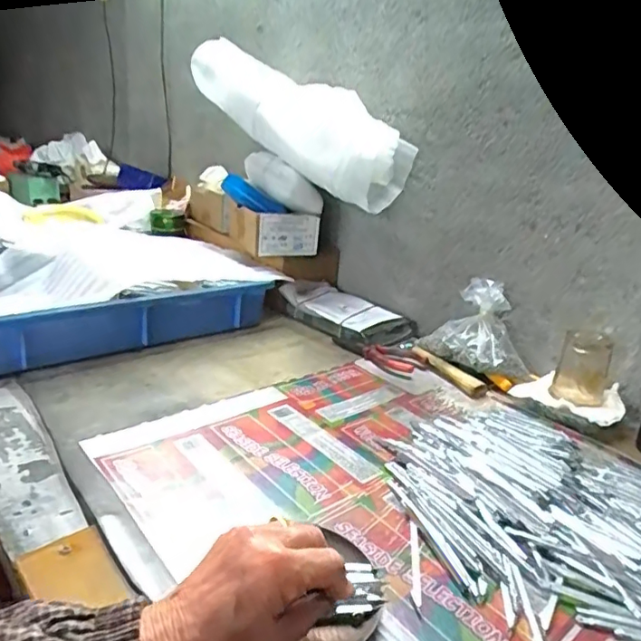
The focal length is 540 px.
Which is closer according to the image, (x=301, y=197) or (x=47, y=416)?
(x=47, y=416)

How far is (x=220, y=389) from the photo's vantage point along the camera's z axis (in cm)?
63.8

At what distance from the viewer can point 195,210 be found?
105.2 centimetres

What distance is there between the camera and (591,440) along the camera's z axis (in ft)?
1.993

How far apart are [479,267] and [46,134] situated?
1.413m

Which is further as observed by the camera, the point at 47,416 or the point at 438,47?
the point at 438,47

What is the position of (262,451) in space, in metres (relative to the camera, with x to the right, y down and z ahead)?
(-0.058, 0.131, 0.537)

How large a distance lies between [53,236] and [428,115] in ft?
1.968

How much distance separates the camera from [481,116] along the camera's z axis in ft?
2.357

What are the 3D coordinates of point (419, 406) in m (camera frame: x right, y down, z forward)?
(0.120, 0.103, 0.650)

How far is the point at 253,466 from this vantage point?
0.515m

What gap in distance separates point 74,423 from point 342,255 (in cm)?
57.2

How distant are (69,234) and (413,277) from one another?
556 mm

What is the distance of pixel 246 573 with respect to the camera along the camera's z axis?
280mm

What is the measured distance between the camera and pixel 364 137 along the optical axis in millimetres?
787

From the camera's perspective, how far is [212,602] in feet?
0.904

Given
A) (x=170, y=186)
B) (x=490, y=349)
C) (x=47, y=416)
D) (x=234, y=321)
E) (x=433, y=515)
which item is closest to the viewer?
(x=433, y=515)

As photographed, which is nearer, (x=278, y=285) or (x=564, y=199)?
(x=564, y=199)

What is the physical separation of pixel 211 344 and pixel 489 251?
0.413 m

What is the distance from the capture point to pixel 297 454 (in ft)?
1.759

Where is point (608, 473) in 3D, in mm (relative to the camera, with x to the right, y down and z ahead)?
(279, 148, 521)

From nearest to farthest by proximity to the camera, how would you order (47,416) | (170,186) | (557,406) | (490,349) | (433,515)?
(433,515) < (47,416) < (557,406) < (490,349) < (170,186)

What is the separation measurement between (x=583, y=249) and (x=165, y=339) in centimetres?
55.8
